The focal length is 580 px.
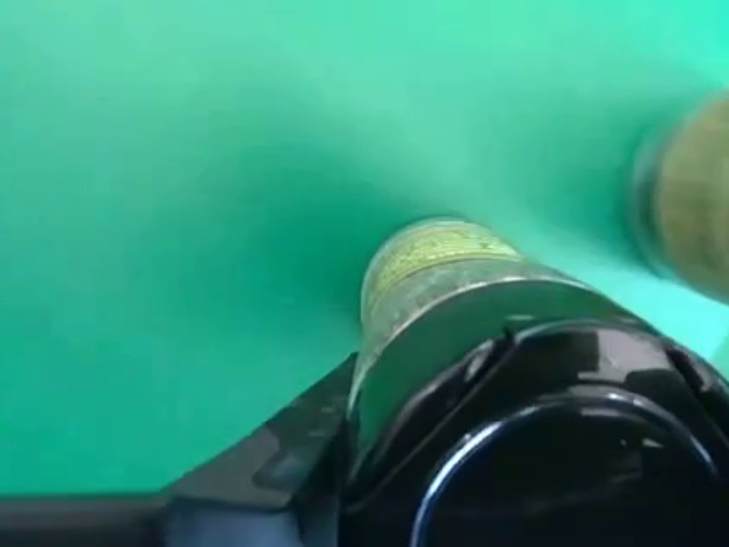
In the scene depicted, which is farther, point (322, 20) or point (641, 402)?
point (322, 20)

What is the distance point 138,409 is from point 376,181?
0.284ft

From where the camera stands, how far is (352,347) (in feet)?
0.525

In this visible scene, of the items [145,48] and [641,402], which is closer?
[641,402]

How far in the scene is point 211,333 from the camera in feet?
0.513

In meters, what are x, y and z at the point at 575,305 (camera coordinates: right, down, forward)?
(0.024, 0.004, 0.064)

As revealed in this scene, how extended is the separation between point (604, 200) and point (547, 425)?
0.122 metres

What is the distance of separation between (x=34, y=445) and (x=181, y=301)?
0.053 metres

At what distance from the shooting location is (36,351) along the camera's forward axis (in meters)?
0.153

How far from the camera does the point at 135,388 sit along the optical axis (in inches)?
6.20

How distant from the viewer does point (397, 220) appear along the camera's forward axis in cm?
15.5

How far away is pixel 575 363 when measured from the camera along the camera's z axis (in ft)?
0.182

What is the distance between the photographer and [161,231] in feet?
0.494

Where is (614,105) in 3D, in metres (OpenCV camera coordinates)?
(0.070, -0.047, 0.154)

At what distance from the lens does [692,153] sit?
135 mm

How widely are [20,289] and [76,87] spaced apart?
51 millimetres

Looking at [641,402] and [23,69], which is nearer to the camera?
[641,402]

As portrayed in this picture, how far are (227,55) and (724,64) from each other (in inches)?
5.36

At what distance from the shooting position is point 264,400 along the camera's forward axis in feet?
0.528

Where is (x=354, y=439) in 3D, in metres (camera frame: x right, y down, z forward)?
(-0.001, 0.019, 0.068)

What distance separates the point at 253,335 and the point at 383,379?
9.5 cm
